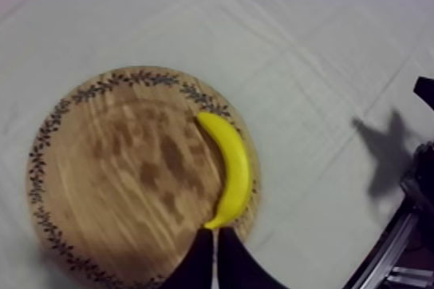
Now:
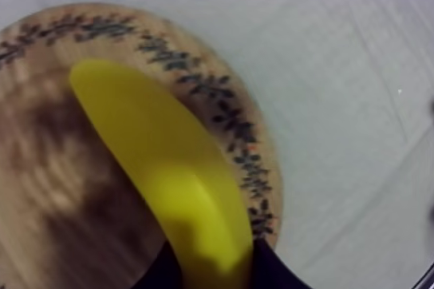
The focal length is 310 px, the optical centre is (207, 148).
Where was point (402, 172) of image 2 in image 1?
[338, 162]
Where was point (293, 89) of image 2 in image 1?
[261, 113]
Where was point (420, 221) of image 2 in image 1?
[361, 197]
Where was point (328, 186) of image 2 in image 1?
[288, 168]
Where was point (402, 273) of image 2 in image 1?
[358, 238]
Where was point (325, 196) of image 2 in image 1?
[287, 175]
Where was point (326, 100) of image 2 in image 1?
[281, 119]
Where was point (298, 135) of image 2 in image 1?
[266, 138]
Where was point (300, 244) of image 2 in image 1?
[275, 206]
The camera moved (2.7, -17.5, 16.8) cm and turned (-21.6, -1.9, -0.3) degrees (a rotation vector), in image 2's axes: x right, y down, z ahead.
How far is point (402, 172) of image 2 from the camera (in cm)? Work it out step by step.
Match in image 1: (338, 162)
Lens distortion: too large to triangulate
Depth by eye ~ 27.4 cm
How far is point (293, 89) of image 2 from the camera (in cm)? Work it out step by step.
Match in image 1: (261, 113)
Lens distortion: small
With the camera's turn undone = (261, 113) rotated by (21.6, 1.9, 0.3) degrees = (280, -17)
Shift in y = -17 - 89 = -106 px
Pixels from centre = -17 - 148 = -165 px
Depth = (focal length * move down - pixels from centre * move ahead) / shift = (310 * (-17.5) - (-165) * 16.8) / (-106) = (-5425 - (-2772)) / (-106) = -2653 / (-106) = 25.0 cm
